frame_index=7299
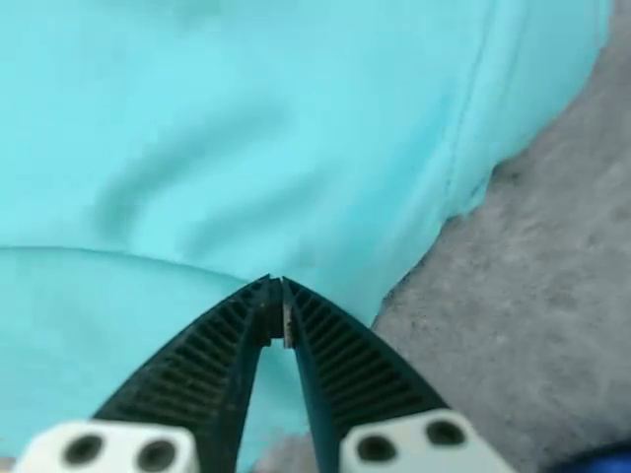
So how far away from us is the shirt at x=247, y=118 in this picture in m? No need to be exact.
Roughly 0.13m

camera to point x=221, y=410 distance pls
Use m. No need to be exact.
Roughly 0.08m

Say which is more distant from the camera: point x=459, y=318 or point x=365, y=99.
Point x=459, y=318

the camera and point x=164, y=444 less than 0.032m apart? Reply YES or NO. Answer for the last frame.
NO

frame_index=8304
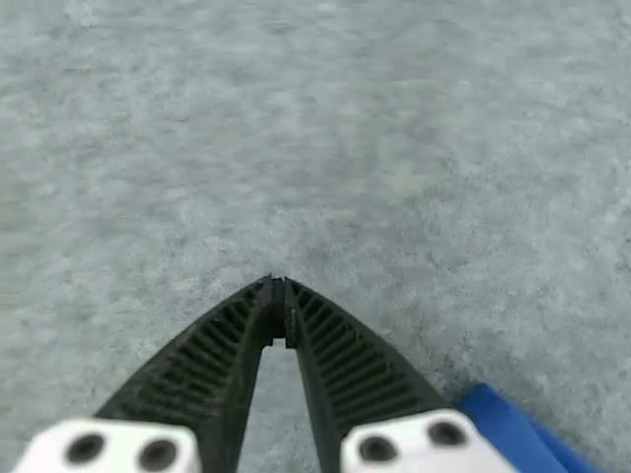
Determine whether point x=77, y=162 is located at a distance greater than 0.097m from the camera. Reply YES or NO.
YES

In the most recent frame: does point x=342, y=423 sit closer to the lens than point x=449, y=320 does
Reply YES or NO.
YES

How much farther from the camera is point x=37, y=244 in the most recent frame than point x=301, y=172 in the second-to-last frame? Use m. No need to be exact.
0.04m

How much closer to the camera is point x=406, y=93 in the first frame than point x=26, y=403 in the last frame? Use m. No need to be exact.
0.04m

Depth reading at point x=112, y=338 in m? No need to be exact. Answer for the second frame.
Roughly 0.18m

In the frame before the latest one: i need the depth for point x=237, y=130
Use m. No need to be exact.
Roughly 0.13m

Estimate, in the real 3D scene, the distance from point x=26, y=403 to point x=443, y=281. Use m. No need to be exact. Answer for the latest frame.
Roughly 0.17m

